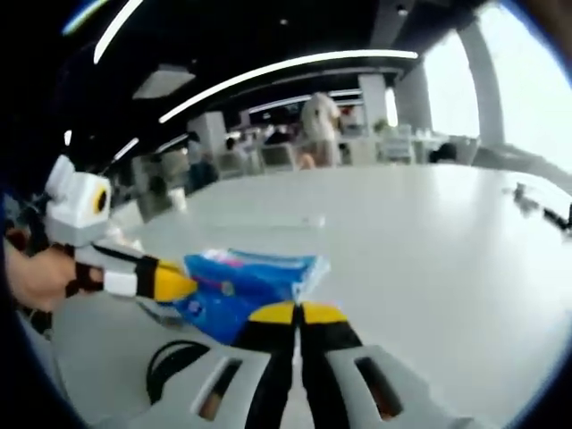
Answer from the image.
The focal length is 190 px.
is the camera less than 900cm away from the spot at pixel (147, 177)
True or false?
True.

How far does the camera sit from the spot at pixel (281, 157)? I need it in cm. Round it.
215cm.

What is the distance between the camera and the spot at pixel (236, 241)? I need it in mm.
374mm.

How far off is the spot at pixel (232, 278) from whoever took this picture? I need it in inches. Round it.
6in.

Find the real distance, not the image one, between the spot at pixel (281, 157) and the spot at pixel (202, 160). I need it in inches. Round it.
71in.

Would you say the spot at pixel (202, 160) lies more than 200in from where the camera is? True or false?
False.

